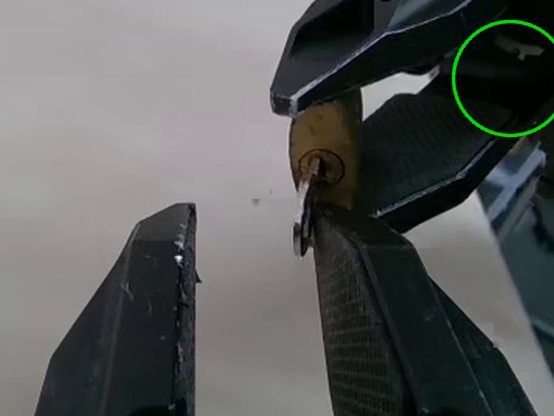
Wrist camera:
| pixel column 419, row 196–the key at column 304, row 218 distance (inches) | 1.2 |
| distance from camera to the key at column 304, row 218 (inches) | 3.9 |
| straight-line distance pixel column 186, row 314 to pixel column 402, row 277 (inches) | 1.0 |
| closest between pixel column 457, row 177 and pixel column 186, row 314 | pixel column 186, row 314 |
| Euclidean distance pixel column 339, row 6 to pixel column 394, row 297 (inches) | 2.3 |
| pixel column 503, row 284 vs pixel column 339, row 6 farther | pixel column 503, row 284 |
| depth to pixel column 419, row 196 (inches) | 4.7 |
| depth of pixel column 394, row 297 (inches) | 2.8 |
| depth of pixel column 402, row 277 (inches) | 2.9 |
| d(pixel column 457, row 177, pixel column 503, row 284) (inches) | 8.8 |
